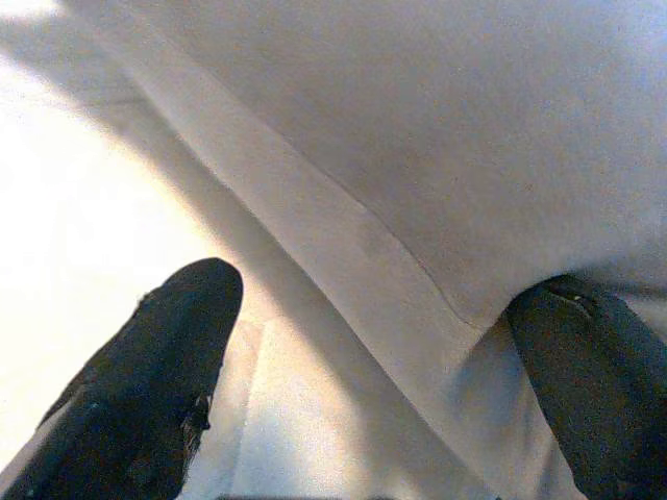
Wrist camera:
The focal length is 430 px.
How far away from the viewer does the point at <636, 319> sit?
8 cm
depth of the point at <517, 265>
9 cm
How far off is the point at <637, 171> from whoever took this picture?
8 cm
